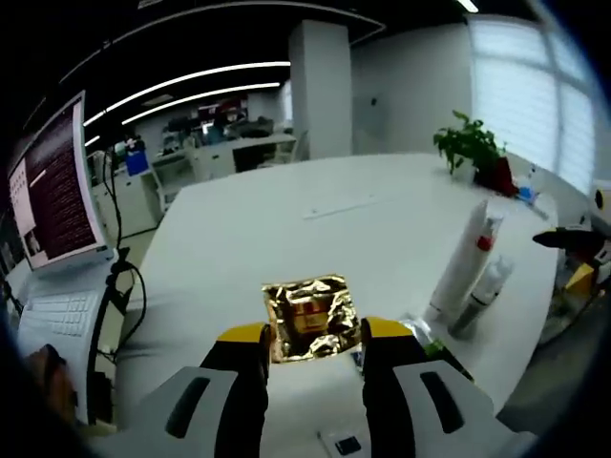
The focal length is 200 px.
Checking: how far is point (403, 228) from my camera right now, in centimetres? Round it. 46
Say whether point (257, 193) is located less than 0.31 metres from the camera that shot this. nope
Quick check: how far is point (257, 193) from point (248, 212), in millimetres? 155
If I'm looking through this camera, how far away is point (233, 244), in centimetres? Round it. 44
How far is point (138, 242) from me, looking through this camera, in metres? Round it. 1.71
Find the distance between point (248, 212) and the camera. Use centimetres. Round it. 58
